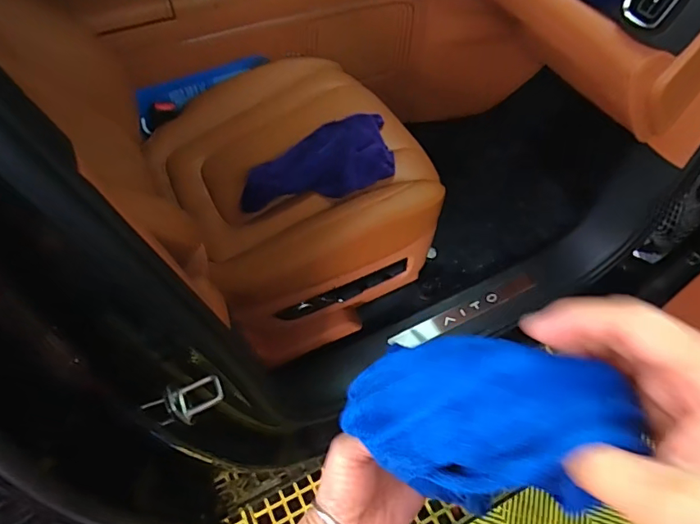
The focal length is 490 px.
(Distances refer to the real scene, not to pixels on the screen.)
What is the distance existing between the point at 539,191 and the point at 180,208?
89.3 cm

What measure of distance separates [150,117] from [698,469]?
3.651ft

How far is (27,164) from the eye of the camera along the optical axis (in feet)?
1.046

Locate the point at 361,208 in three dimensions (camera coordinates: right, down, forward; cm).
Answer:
(2.1, -9.5, 86.2)

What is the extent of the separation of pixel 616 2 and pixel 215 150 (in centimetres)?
76.0

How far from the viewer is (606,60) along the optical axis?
75.4cm

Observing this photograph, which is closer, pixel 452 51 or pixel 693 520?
pixel 693 520

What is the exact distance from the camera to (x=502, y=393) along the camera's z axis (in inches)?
8.59

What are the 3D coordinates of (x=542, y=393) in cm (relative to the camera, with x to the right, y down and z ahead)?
(8.3, 5.7, 21.0)

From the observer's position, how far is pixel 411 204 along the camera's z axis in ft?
2.850

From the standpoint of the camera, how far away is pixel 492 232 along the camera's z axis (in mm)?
1178

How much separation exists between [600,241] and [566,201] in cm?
19.8

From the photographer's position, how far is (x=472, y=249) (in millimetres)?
1158

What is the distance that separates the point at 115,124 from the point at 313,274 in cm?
43.0

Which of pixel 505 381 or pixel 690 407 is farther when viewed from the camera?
pixel 505 381

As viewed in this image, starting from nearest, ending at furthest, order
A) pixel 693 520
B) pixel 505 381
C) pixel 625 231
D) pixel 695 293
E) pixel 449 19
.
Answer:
pixel 693 520
pixel 505 381
pixel 695 293
pixel 625 231
pixel 449 19

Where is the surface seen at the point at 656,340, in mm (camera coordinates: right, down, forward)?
(115, 30, 184)

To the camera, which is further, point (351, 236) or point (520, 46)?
point (520, 46)

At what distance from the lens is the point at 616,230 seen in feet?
3.421

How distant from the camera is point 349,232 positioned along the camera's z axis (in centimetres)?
87.0

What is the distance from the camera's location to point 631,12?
0.689 m

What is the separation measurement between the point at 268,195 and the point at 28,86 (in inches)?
15.47

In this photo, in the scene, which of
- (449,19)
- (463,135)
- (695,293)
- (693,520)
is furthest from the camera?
(463,135)
